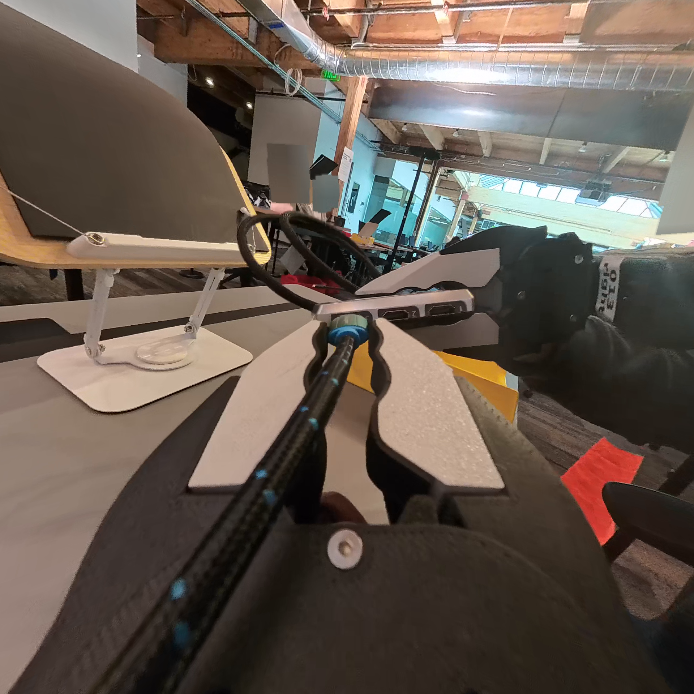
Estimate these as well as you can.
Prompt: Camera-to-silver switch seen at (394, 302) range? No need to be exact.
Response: The silver switch seen at (394, 302) sits 166 mm from the camera.

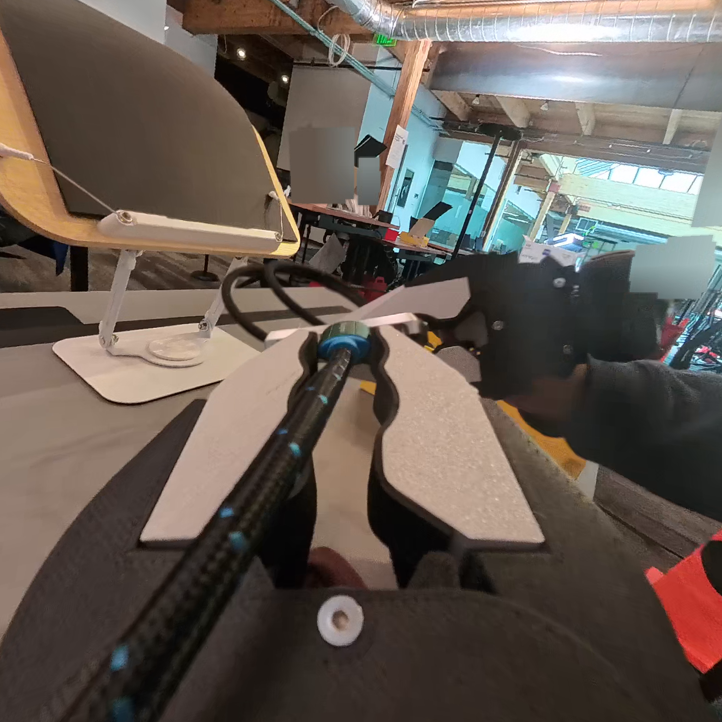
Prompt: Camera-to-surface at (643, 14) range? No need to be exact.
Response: The surface at (643, 14) sits 2927 mm from the camera.

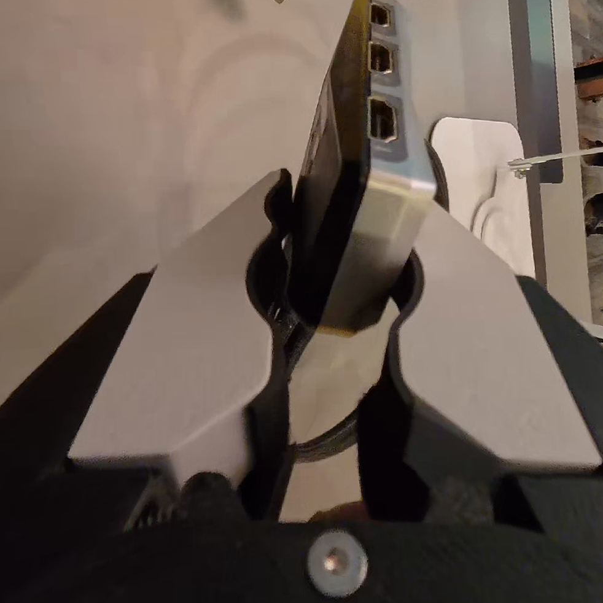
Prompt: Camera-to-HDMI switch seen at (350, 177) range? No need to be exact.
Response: The HDMI switch seen at (350, 177) sits 79 mm from the camera.

